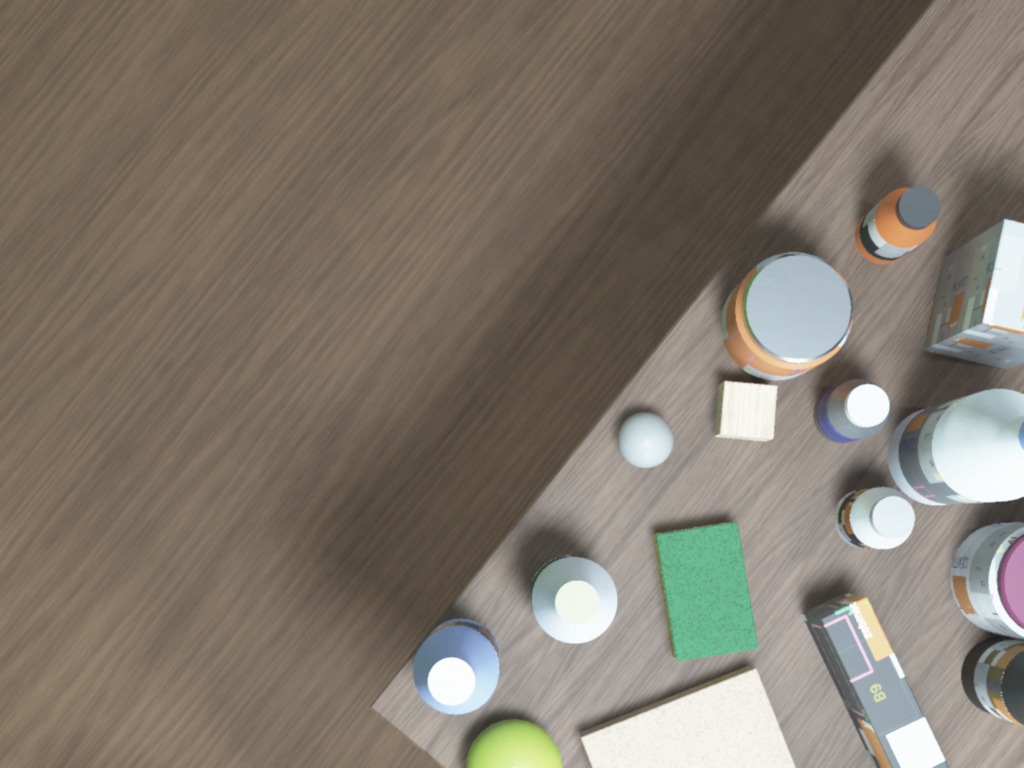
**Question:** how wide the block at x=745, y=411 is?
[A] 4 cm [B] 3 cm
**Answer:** A

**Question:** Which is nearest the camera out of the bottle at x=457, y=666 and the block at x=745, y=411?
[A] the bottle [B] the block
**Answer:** A

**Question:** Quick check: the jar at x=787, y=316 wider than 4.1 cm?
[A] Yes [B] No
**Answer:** A

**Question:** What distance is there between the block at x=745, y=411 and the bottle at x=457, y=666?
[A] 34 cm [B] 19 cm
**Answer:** A

